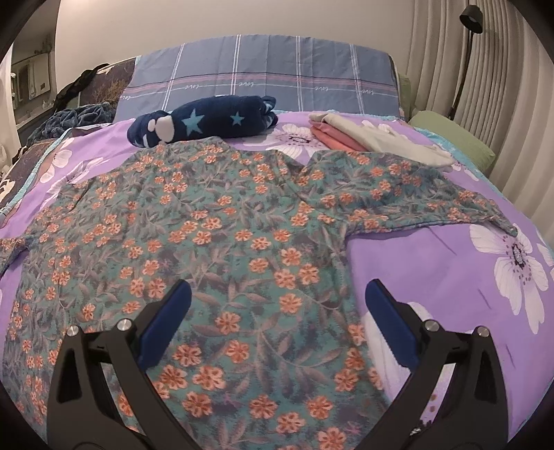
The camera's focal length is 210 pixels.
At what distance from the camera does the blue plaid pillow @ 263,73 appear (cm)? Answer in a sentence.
The blue plaid pillow @ 263,73 sits 82.6 cm from the camera.
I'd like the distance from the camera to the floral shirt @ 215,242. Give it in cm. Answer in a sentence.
From the lens, the floral shirt @ 215,242 is about 20.8 cm away.
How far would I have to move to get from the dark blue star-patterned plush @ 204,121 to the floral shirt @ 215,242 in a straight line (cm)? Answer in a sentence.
A straight line from the dark blue star-patterned plush @ 204,121 to the floral shirt @ 215,242 would be 28.2 cm long.
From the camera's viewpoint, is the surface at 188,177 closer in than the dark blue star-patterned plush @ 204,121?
yes
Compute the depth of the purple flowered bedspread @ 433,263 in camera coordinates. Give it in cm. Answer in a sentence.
The distance between the lens and the purple flowered bedspread @ 433,263 is 17.9 cm.
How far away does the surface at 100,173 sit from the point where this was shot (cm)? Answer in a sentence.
Looking through the camera, the surface at 100,173 is about 31.9 cm away.
